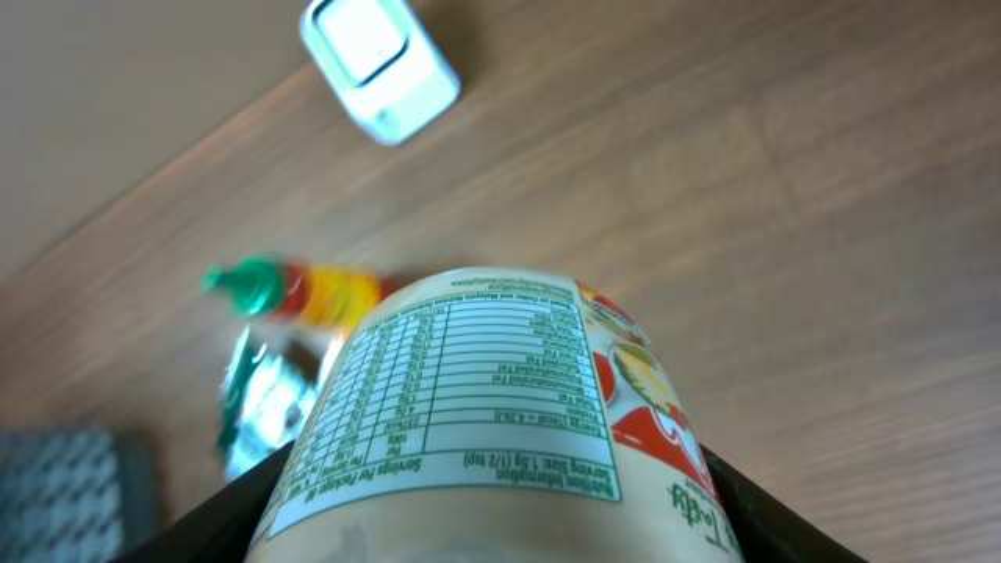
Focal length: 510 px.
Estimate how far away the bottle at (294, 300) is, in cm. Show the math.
Physical size ≈ 4.1 cm
Edges: (291, 321), (301, 264)
Apparent size = √((301 − 291)² + (321 − 264)²) = 58 px
Depth = focal length × physical size ÷ apparent size = 510 × 4.1 ÷ 58 = 36.1 cm
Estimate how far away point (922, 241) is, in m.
0.33
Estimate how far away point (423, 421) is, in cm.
6.6
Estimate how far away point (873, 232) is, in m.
0.34
